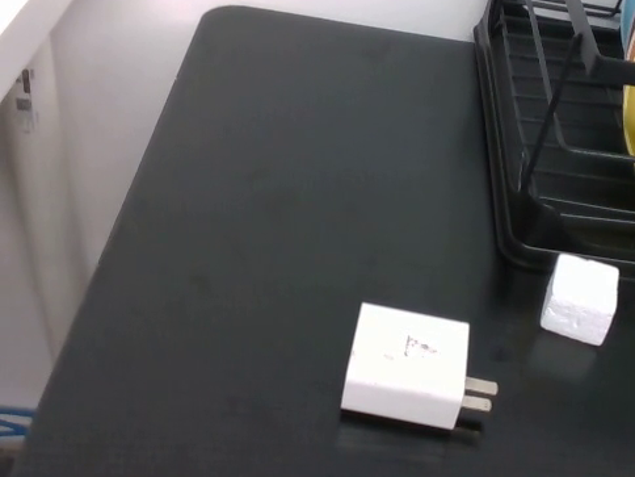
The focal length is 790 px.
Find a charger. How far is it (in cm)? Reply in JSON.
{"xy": [407, 369], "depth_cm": 36.0}
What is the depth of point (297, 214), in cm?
47.7
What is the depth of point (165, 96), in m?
0.760
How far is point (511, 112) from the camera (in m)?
0.563
